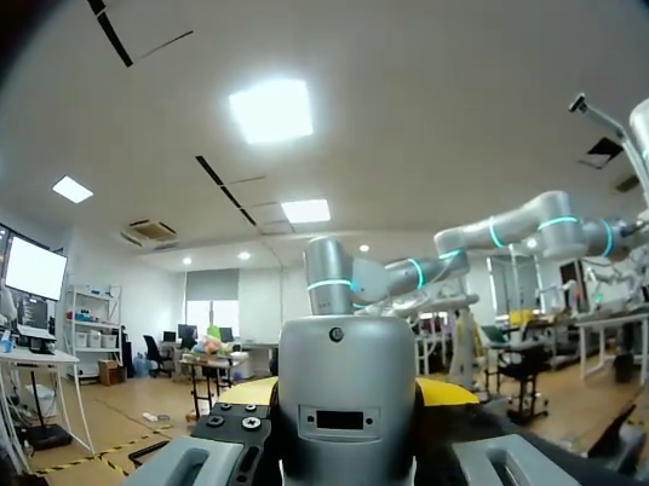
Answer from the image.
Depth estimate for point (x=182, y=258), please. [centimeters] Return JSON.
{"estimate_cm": 459.3}

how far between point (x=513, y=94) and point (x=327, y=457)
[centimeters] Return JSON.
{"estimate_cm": 243.9}

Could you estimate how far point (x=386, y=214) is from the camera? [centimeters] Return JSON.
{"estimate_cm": 367.8}

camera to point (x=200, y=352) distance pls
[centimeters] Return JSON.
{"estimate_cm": 195.3}

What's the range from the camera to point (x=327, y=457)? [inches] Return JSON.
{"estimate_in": 2.3}

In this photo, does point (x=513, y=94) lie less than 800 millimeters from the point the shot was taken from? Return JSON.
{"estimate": false}

